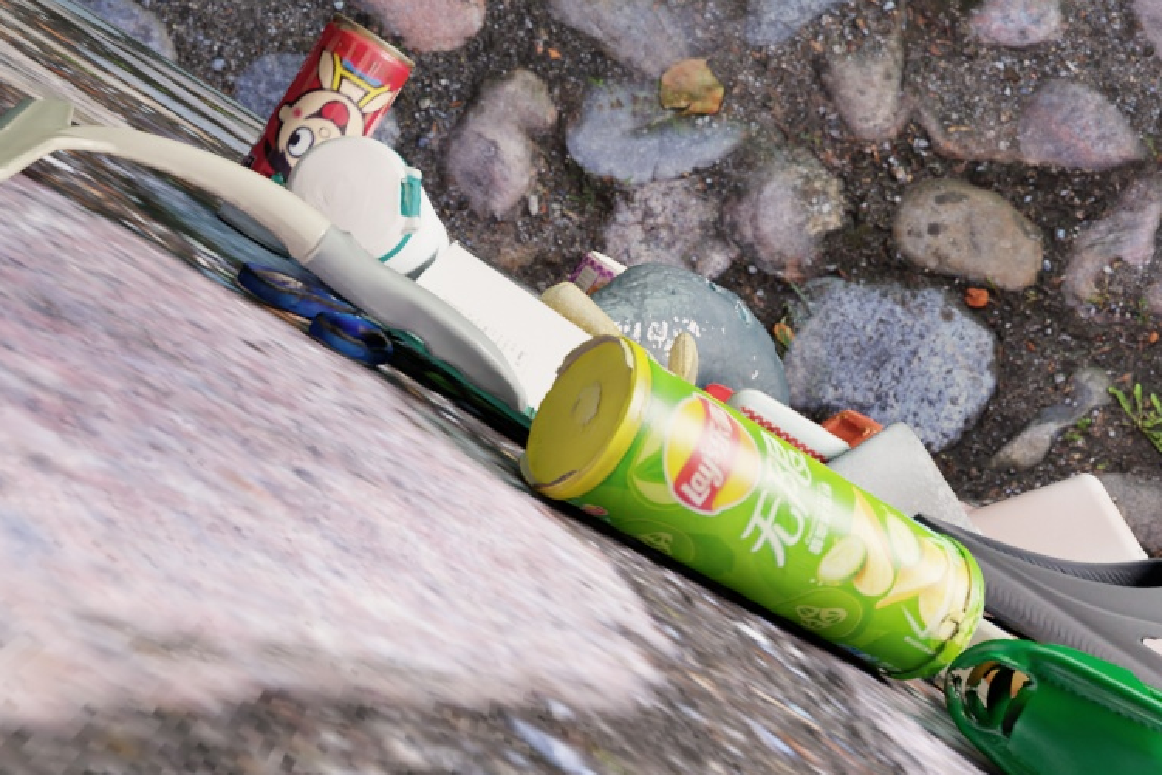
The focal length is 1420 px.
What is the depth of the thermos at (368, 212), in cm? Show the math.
Opposite edges: (312, 149), (440, 251)
True size across the view: about 8.7 cm
Size in pixels = sqrt((440 - 312)^2 + (251 - 149)^2) = 164 px
Depth = focal length * true size / size in pixels = 1420 * 8.7 / 164 = 75.3 cm
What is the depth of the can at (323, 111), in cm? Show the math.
Opposite edges: (377, 36), (250, 237)
True size across the view: about 13.6 cm
Size in pixels = sqrt((377 - 250)^2 + (237 - 36)^2) = 238 px
Depth = focal length * true size / size in pixels = 1420 * 13.6 / 238 = 81.1 cm
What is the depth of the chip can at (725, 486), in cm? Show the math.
Opposite edges: (542, 399), (978, 623)
True size across the view: about 21.2 cm
Size in pixels = sqrt((978 - 542)^2 + (623 - 399)^2) = 490 px
Depth = focal length * true size / size in pixels = 1420 * 21.2 / 490 = 61.4 cm
